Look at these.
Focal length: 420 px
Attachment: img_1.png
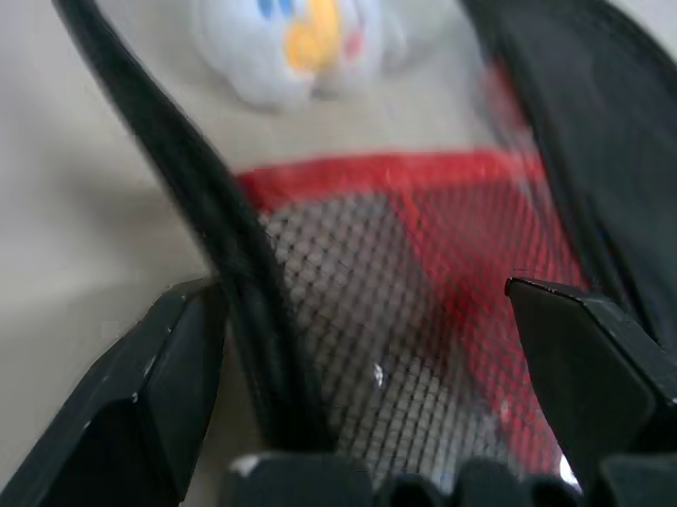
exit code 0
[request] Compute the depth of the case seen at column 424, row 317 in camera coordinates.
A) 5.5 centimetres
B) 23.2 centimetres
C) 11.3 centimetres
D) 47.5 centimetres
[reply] C)
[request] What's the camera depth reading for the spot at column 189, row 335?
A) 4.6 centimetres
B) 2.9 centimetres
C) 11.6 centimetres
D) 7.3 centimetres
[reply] D)
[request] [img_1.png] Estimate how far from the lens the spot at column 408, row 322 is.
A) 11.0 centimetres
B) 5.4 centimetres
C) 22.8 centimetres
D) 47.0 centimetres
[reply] A)
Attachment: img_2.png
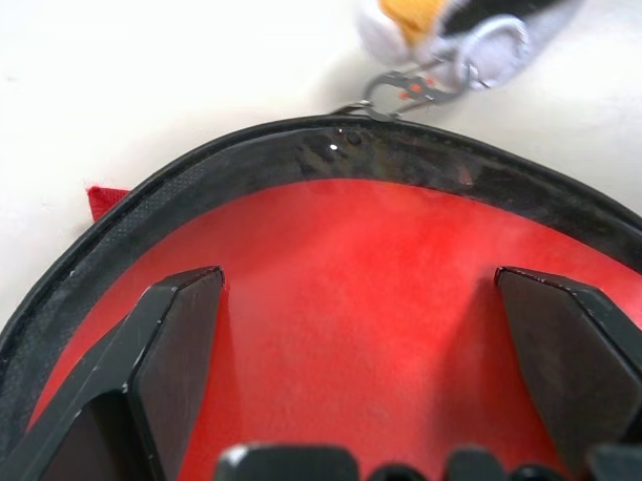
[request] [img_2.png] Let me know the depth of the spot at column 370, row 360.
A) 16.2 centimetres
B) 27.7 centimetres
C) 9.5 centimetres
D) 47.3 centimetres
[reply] C)
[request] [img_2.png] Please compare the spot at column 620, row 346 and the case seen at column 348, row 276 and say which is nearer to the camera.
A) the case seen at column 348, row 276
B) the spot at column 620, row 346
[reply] B)
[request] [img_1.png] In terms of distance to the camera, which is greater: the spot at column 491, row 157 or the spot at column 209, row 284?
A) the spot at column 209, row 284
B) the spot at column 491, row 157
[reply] B)
